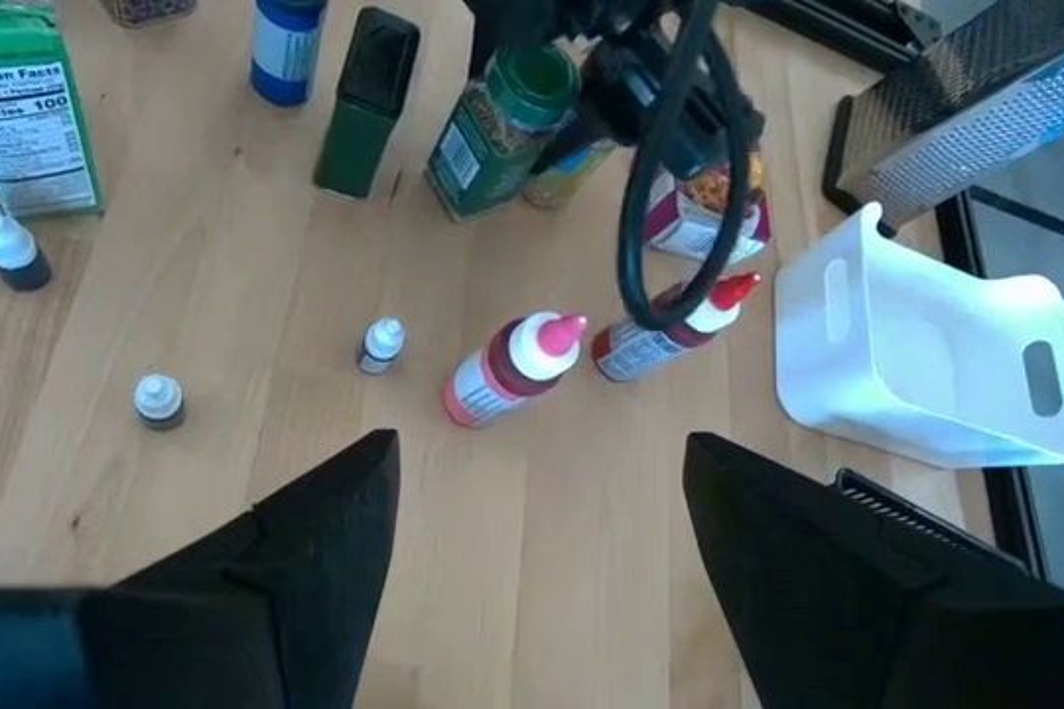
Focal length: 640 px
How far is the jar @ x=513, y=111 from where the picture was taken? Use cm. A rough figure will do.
30

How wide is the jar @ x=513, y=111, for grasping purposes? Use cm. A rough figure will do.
5

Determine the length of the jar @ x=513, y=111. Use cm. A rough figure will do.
11

